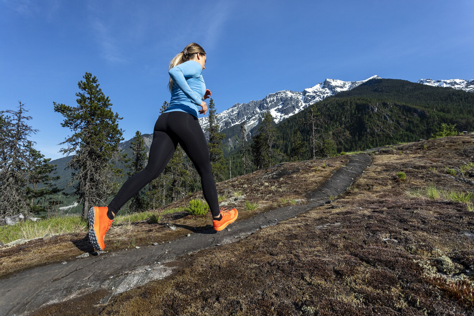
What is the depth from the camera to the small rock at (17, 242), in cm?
331.1
